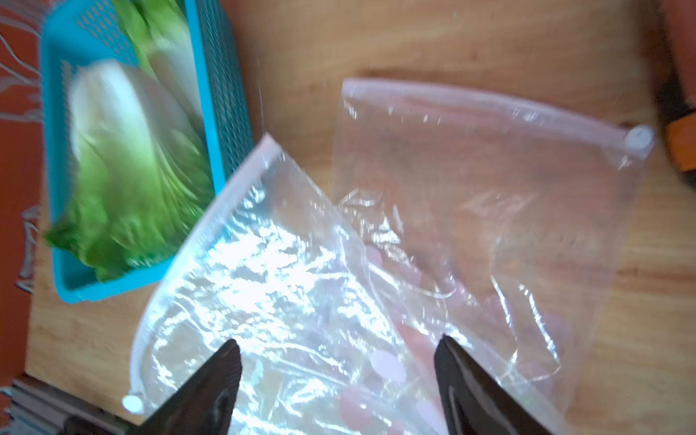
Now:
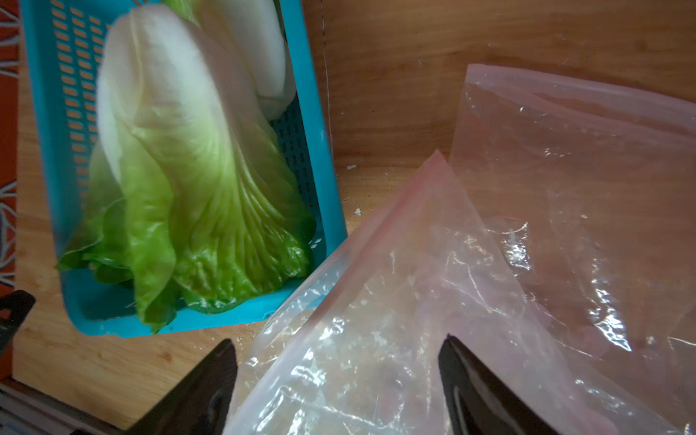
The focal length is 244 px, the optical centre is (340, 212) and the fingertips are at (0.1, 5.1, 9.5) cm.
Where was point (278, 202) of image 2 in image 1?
[193, 187]
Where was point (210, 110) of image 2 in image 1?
[138, 124]
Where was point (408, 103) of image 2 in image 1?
[316, 115]
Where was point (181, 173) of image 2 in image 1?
[117, 164]
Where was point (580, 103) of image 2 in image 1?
[423, 102]
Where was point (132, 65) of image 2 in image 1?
[90, 97]
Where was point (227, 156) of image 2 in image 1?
[150, 154]
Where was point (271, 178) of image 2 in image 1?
[190, 171]
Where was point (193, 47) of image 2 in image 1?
[128, 84]
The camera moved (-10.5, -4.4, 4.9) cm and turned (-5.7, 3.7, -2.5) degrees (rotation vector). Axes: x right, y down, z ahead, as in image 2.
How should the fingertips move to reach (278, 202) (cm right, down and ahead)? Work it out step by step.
Match in image 1: (193, 187)
Lens distortion: small
Corrected for the turn = (193, 187) rotated by (5.7, -3.7, 2.5) degrees = (170, 153)
Shift in x = 170 - 278 = -108 px
Pixels from centre = 170 - 340 = -170 px
Depth = (focal length × move right - pixels from centre × move ahead) / shift = (244 × (-10.5) - (-170) × 4.9) / (-108) = (-2562 - (-833)) / (-108) = -1729 / (-108) = 16.0 cm
Right of the camera = (x - centre x) × depth / focal length = (278 - 340) × 16.0 / 244 = -4.1 cm
Down from the camera = (y - centre y) × depth / focal length = (202 - 212) × 16.0 / 244 = -0.7 cm
From the fingertips = (right, down, depth) - fingertips = (-4.1, -0.7, 16.0) - (0.1, 5.1, 9.5) = (-4.2, -5.8, 6.5) cm
Between the fingers? no
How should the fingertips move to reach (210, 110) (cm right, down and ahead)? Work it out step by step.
Match in image 1: (138, 124)
Lens distortion: small
Corrected for the turn = (138, 124) rotated by (5.7, -3.7, 2.5) degrees = (105, 79)
Shift in x = 105 - 210 = -105 px
Pixels from centre = 105 - 340 = -235 px
Depth = (focal length × move right - pixels from centre × move ahead) / shift = (244 × (-10.5) - (-235) × 4.9) / (-105) = (-2562 - (-1151.5)) / (-105) = -1410.5 / (-105) = 13.4 cm
Right of the camera ≈ -7.2 cm
Down from the camera ≈ -5.2 cm
From the fingertips = (right, down, depth) - fingertips = (-7.2, -5.2, 13.4) - (0.1, 5.1, 9.5) = (-7.3, -10.3, 3.9) cm
Between the fingers? no
